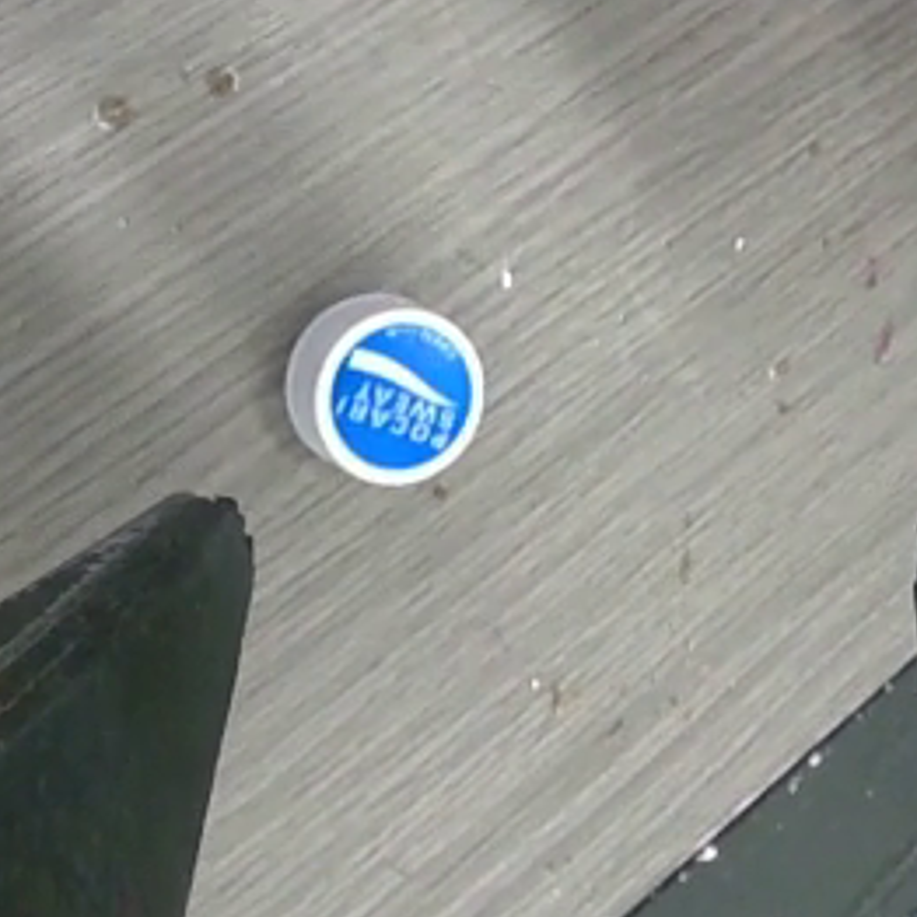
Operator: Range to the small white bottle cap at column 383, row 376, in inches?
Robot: 8.7 inches
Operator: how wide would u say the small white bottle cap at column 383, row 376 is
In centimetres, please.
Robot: 3.3 centimetres
